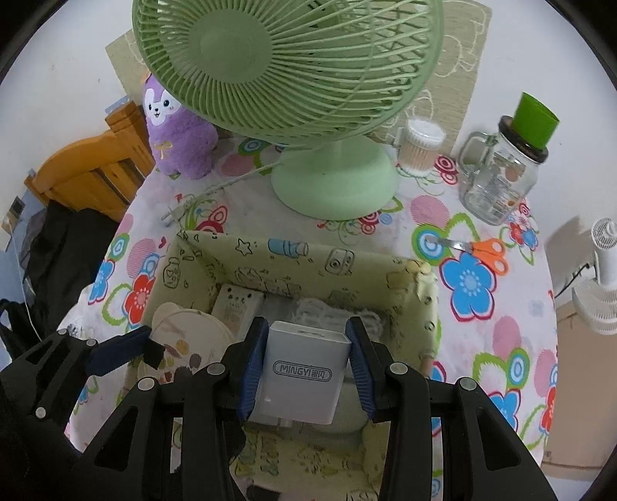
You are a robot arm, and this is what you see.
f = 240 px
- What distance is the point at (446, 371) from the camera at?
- about 7.5 in
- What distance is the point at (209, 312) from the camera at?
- about 8.5 in
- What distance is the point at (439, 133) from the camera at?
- about 9.5 in
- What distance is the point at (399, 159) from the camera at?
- about 12.2 in
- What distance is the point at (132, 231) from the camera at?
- about 12.1 in
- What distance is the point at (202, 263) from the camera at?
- about 7.6 in
